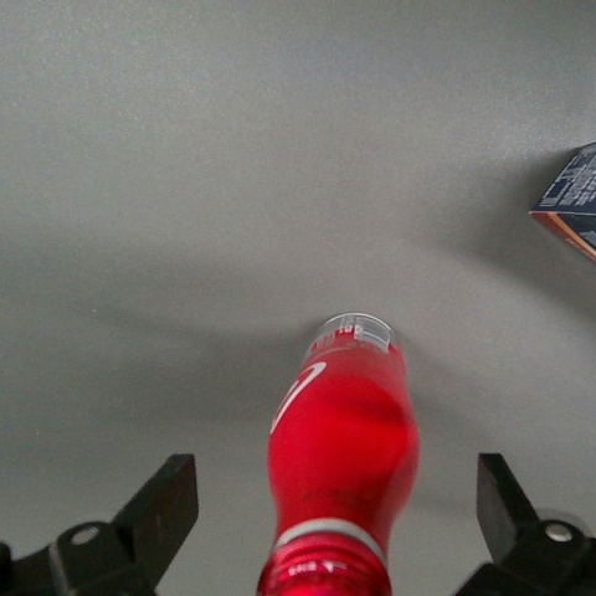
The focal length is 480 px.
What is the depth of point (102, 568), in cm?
8.4
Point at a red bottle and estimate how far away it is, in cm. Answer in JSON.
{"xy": [344, 446], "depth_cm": 13.4}
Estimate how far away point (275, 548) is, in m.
0.106
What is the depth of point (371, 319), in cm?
26.5
